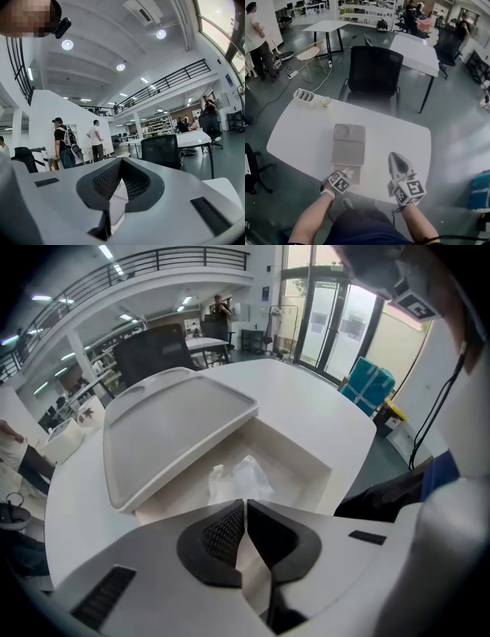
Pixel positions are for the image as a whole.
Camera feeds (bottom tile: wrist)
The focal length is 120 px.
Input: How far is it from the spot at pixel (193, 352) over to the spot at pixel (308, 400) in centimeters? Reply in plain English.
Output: In the real scene, the spot at pixel (193, 352) and the spot at pixel (308, 400) are separated by 116.3 cm, point to point.
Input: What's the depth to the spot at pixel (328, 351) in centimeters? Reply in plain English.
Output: In this image, the depth of the spot at pixel (328, 351) is roughly 183.3 cm.
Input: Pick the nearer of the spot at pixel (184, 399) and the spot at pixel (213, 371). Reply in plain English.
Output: Looking at the spot at pixel (184, 399) and the spot at pixel (213, 371), the camera sits closer to the spot at pixel (184, 399).
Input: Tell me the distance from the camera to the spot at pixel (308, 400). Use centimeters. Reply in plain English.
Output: The distance from the camera to the spot at pixel (308, 400) is 28.1 cm.
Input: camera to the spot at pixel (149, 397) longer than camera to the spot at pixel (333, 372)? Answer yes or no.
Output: no
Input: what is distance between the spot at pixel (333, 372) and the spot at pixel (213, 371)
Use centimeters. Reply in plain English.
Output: Going straight from the spot at pixel (333, 372) to the spot at pixel (213, 371) covers 299.8 cm.
